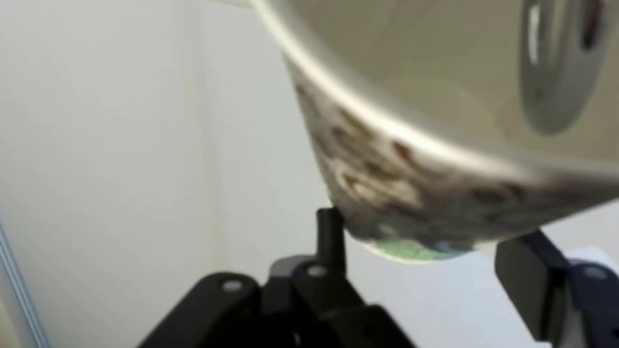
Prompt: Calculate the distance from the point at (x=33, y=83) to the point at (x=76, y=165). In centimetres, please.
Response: 16.8

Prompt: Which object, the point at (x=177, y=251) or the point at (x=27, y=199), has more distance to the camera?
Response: point at (x=27, y=199)

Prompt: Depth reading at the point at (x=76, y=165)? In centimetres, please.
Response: 106.3

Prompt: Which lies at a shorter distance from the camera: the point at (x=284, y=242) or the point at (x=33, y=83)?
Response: point at (x=284, y=242)

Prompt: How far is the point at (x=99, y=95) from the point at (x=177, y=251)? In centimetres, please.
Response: 29.9

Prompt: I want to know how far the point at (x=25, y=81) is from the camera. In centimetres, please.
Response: 103.9

